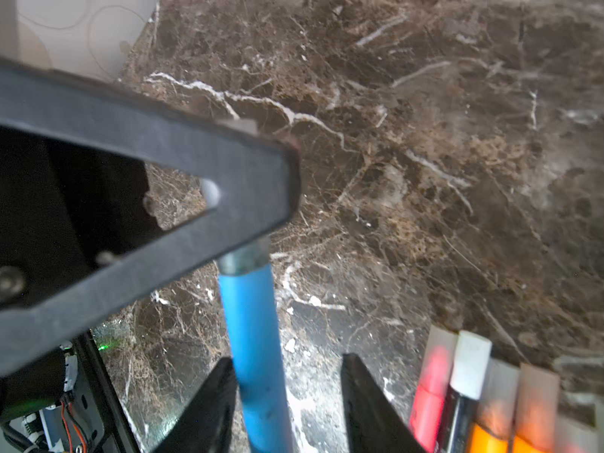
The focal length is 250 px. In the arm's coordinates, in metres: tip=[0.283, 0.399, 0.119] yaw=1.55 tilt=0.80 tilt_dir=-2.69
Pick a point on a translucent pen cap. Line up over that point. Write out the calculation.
Translucent pen cap: at (496, 404)
Going straight down, the gripper lands at: (289, 369)
Error right in the picture ~ 0.083 m
Error up in the picture ~ -0.030 m
Picture right, in the arm's axes = (cos(yaw), sin(yaw)) = (cos(1.55), sin(1.55)) = (0.021, 1.000)
Picture up, in the arm's axes = (-sin(yaw), cos(yaw)) = (-1.000, 0.021)
Move = error right * picture right + error up * picture up = 0.083 * (0.021, 1.000) + (-0.030) * (-1.000, 0.021) = (0.032, 0.082) m
Target = tip + move = (0.283, 0.399) + (0.032, 0.082) = (0.315, 0.481) m
Length of the move = sqrt(0.032**2 + 0.082**2) = 0.088 m
Lined up before moving (within 0.02 m)? 0.088 >= 0.02, so no
